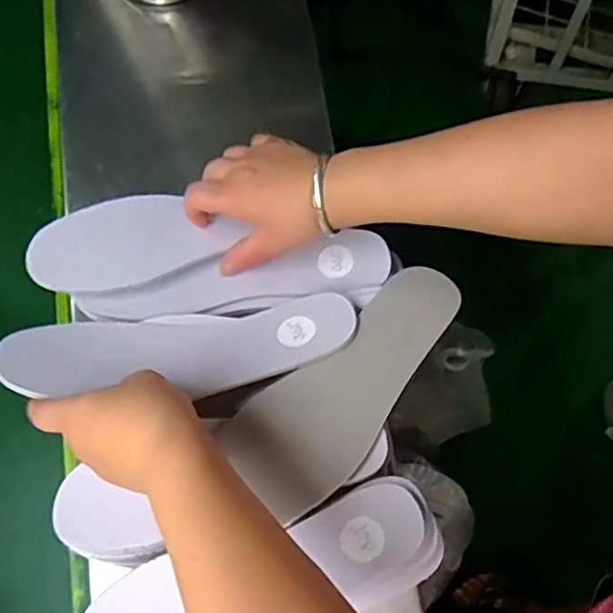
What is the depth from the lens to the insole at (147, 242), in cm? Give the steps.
Edges: (25, 270), (242, 226)
Real size across the view ≈ 16.6 cm
Size in the image = √((242 − 25)² + (270 − 226)²) = 221 px
Focal length ≈ 620 px
Distance = focal length × real size / size in the image = 620 × 16.6 / 221 = 46.6 cm
